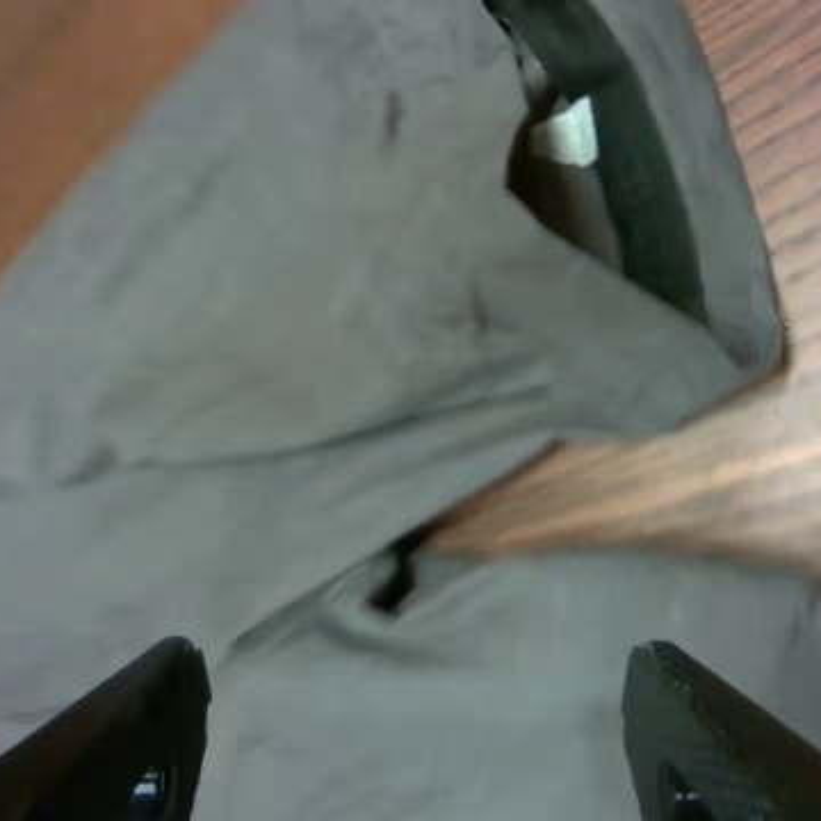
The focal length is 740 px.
> Which way to the grey cloth at (295, 331) from the tool tip, left or right?
Left, I think.
> How far in the gripper's pointing direction does the grey cloth at (295, 331) lie beyond the fingertips?
About 24.5 centimetres, forward only.
